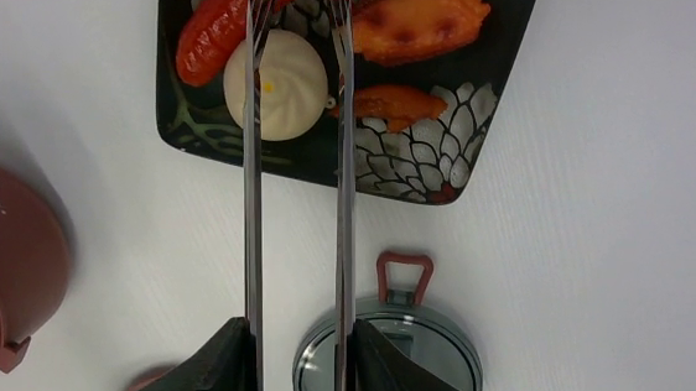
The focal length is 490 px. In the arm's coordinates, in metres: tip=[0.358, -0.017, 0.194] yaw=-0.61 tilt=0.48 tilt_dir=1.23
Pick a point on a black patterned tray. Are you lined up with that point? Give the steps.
Black patterned tray: pixel (419, 165)
Where the gripper would land: (338, 191)
Offset right in the picture ≈ 0.048 m
Offset up in the picture ≈ 0.017 m
Picture right, in the arm's axes = (cos(yaw), sin(yaw)) = (cos(-0.61), sin(-0.61)) = (0.820, -0.573)
Picture up, in the arm's axes = (-sin(yaw), cos(yaw)) = (0.573, 0.820)
Move = offset right × picture right + offset up × picture up = 0.048 × (0.820, -0.573) + 0.017 × (0.573, 0.820) = (0.049, -0.014) m
Target = tip + move = (0.358, -0.017) + (0.049, -0.014) = (0.407, -0.031) m
Length of the move = √(0.049² + (-0.014)²) = 0.051 m
Lined up (within 0.02 m)? 0.051 ≥ 0.02, so no
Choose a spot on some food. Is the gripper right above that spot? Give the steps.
Food: pixel (292, 69)
Where the gripper would land: (338, 191)
Offset right in the picture ≈ -0.023 m
Offset up in the picture ≈ 0.071 m
Picture right, in the arm's axes = (cos(yaw), sin(yaw)) = (cos(-0.61), sin(-0.61)) = (0.820, -0.573)
Picture up, in the arm's axes = (-sin(yaw), cos(yaw)) = (0.573, 0.820)
Move = offset right × picture right + offset up × picture up = -0.023 × (0.820, -0.573) + 0.071 × (0.573, 0.820) = (0.022, 0.071) m
Target = tip + move = (0.358, -0.017) + (0.022, 0.071) = (0.380, 0.054) m
Length of the move = √(0.022² + 0.071²) = 0.074 m
Lined up (within 0.02 m)? 0.074 ≥ 0.02, so no
